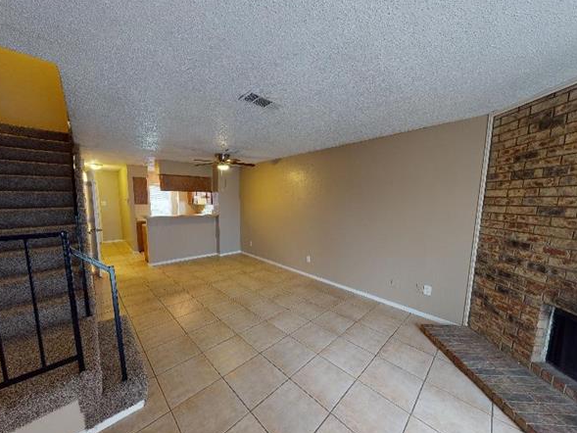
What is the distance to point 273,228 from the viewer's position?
4.92 m

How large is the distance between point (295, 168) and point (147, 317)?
3.13 meters

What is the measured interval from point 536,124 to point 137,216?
22.2 feet

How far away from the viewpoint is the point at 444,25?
135 centimetres

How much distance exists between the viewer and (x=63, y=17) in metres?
1.24

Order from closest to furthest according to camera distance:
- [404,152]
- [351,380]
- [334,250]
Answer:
[351,380] → [404,152] → [334,250]

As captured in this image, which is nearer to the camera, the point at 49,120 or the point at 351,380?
the point at 351,380

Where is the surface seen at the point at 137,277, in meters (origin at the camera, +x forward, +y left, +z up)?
(4.19, 2.59, -1.07)

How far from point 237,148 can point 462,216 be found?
308 cm

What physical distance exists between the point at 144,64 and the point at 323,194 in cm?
292

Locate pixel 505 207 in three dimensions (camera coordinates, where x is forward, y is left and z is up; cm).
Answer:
(239, -199, 7)

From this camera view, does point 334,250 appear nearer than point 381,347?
No

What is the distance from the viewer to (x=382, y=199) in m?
3.41

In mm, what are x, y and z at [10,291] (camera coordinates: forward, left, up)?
(1805, 2084, -571)

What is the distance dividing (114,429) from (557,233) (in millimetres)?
3405

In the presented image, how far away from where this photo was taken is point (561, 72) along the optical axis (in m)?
1.83

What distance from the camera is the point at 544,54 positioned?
1.62 metres

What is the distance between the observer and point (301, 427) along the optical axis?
1.58 meters

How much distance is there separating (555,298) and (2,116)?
7213mm

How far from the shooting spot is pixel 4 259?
193 cm

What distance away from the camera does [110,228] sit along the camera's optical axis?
6880 mm

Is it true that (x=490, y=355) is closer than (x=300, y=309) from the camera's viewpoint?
Yes

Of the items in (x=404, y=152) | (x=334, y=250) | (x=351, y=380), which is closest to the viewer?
(x=351, y=380)
